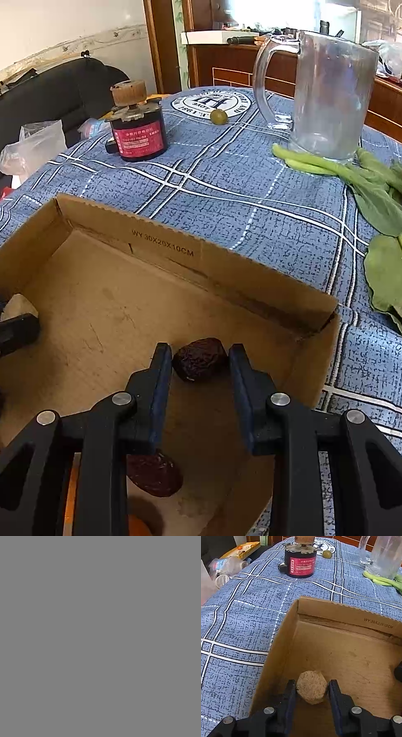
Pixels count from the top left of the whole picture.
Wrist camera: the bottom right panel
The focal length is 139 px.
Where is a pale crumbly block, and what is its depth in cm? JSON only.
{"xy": [311, 687], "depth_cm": 11.4}
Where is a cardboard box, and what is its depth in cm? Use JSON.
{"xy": [277, 639], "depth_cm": 11.5}
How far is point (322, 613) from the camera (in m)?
0.156
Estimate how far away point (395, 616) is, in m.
0.210
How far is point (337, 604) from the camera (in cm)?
14.4
